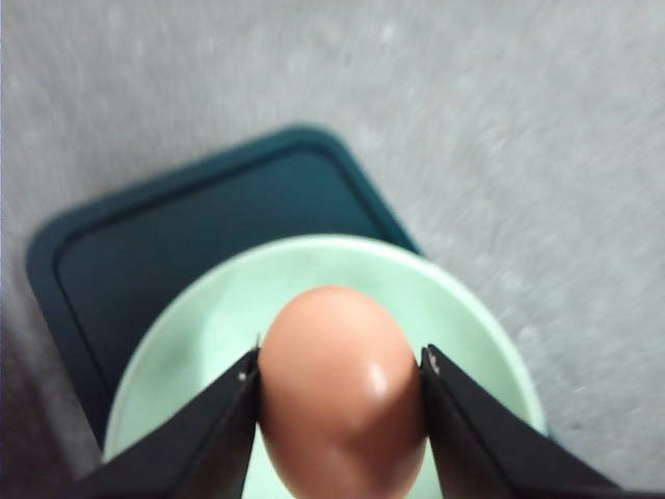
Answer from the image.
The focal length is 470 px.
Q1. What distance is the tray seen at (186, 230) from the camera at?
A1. 0.233 metres

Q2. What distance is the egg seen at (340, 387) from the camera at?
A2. 0.104 metres

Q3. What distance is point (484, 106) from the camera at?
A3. 0.303 metres

